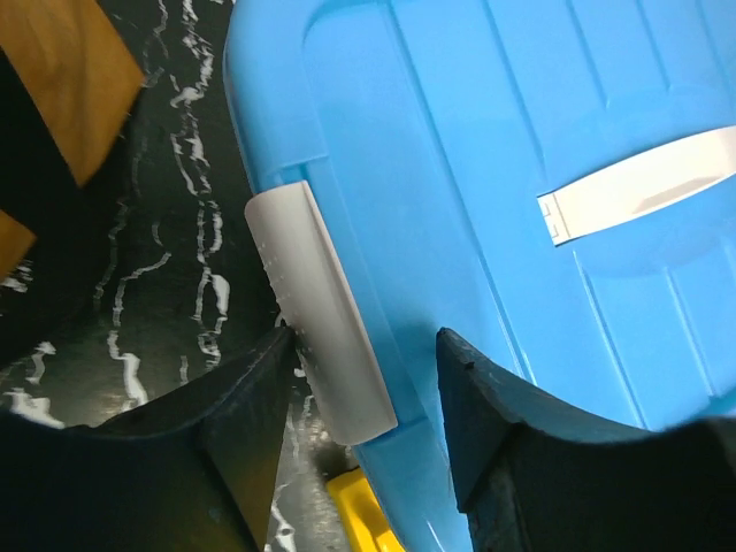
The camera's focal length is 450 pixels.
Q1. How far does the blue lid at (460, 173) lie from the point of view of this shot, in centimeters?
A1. 16.2 centimeters

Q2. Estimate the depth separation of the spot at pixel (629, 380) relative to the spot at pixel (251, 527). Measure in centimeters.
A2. 7.8 centimeters

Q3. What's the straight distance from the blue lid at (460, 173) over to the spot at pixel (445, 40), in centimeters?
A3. 5.1 centimeters

